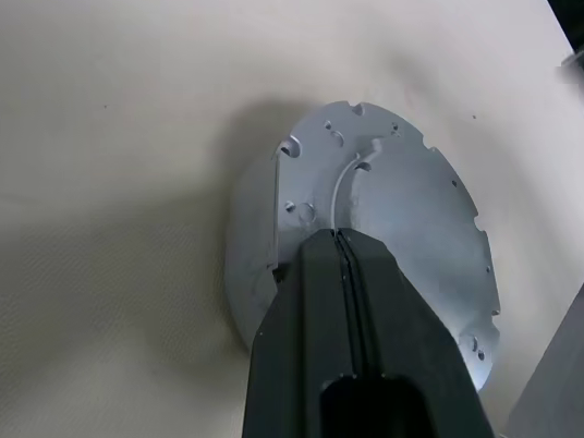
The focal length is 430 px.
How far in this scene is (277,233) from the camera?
99 millimetres

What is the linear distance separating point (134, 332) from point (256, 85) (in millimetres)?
97

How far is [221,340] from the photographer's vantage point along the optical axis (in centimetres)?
12.2

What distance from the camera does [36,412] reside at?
9.4 centimetres

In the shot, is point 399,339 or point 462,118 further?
point 462,118

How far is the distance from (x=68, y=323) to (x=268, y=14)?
0.14 meters

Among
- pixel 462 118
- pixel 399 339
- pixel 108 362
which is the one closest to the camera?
pixel 399 339

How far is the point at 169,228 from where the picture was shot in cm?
12.3

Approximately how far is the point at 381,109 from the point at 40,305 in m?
0.11

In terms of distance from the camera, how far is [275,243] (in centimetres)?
9.9

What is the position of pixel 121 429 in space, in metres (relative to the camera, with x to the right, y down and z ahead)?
(-0.040, 0.050, 0.102)

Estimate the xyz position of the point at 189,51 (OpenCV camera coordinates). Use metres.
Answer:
(-0.035, -0.057, 0.146)

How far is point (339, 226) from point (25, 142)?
0.08m

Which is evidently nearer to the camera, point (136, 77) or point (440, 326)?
point (440, 326)

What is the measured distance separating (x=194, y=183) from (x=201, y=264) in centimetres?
2.5

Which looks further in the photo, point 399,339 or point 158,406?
point 158,406

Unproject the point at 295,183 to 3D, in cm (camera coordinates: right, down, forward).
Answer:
(0.1, -0.9, 10.8)

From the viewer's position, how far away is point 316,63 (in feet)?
0.61

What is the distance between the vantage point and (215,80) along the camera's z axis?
148 millimetres

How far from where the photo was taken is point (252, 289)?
10.9 cm

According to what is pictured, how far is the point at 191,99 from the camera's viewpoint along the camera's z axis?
140 millimetres

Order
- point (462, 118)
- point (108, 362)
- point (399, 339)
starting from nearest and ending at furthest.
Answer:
point (399, 339) → point (108, 362) → point (462, 118)

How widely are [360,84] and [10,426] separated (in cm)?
18.2
